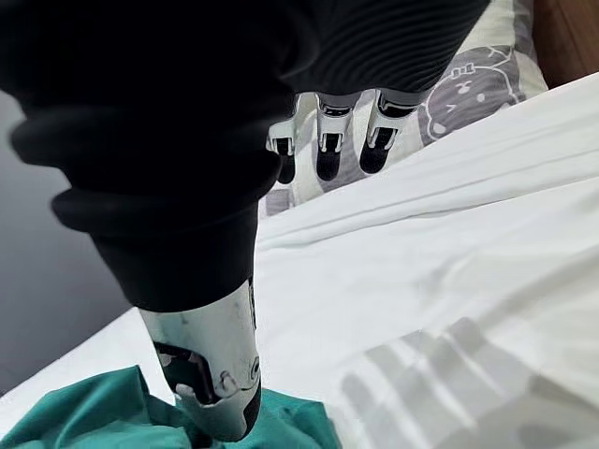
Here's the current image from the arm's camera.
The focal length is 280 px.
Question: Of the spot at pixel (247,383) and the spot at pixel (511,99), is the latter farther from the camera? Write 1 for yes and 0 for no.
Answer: 1

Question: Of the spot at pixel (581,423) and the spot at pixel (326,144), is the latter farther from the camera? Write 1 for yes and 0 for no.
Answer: 1

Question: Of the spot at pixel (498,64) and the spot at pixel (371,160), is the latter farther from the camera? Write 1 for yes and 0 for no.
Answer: 0

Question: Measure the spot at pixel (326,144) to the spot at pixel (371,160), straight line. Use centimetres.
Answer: 2.9

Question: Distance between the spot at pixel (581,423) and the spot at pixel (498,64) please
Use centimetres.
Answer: 55.7

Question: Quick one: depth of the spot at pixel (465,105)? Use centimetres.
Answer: 44.3

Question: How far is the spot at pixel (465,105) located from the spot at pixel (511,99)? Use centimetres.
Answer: 6.5

